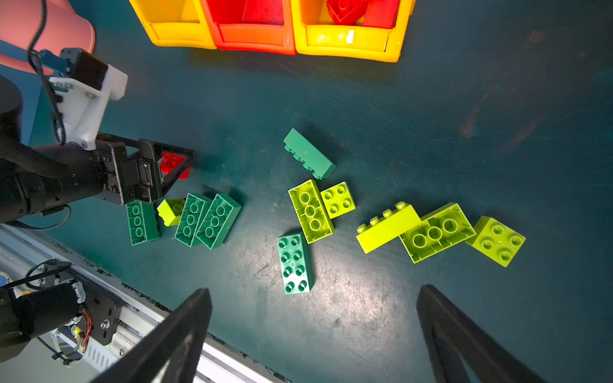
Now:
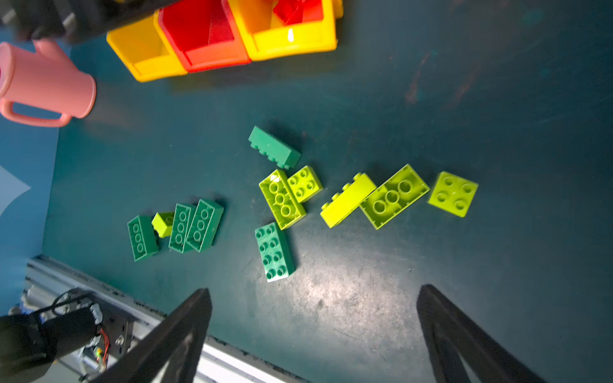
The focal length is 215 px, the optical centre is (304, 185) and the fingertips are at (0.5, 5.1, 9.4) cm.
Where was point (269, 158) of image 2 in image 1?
[304, 165]
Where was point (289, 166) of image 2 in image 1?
[323, 177]
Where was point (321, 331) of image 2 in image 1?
[334, 349]
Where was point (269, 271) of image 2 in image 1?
[289, 284]
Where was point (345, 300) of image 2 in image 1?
[364, 323]
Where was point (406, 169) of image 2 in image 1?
[455, 209]
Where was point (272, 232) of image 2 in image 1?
[297, 244]
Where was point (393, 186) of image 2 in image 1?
[436, 222]
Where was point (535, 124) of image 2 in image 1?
[591, 187]
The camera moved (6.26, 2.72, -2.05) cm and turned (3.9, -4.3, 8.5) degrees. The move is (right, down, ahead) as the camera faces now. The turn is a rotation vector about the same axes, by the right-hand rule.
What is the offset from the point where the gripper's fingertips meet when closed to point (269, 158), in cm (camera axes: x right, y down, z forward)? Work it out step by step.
Same point in image 1: (304, 165)
Lens distortion: small
With the camera's turn undone = (304, 165) rotated by (-3.9, 4.3, -8.5) degrees = (318, 179)
Disparity in x = 318 - 269 = 49 px
Pixels from centre = 318 - 304 = 14 px
Depth = (focal length * move right - pixels from centre * move ahead) / disparity = (215 * 6.26 - 14 * (-2.05)) / 49 = (1345.9 - (-28.7)) / 49 = 1374.6 / 49 = 28.1 cm
Right of the camera ~ -4.6 cm
Down from the camera ~ -3.3 cm
Offset = (right, down, depth) - fingertips = (-4.6, -3.3, 28.1) - (0.5, 5.1, 9.4) = (-5.1, -8.4, 18.7) cm
Would closing now pinch that exact spot? no
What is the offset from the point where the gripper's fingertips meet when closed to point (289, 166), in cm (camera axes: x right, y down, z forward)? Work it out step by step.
Same point in image 1: (323, 177)
Lens distortion: small
With the camera's turn undone = (323, 177) rotated by (-3.9, 4.3, -8.5) degrees = (339, 188)
Disparity in x = 339 - 289 = 50 px
Pixels from centre = 339 - 304 = 35 px
Depth = (focal length * move right - pixels from centre * move ahead) / disparity = (215 * 6.26 - 35 * (-2.05)) / 50 = (1345.9 - (-71.75)) / 50 = 1417.65 / 50 = 28.4 cm
Right of the camera ~ -2.0 cm
Down from the camera ~ -2.3 cm
Offset = (right, down, depth) - fingertips = (-2.0, -2.3, 28.4) - (0.5, 5.1, 9.4) = (-2.5, -7.4, 19.0) cm
Would closing now pinch that exact spot? no
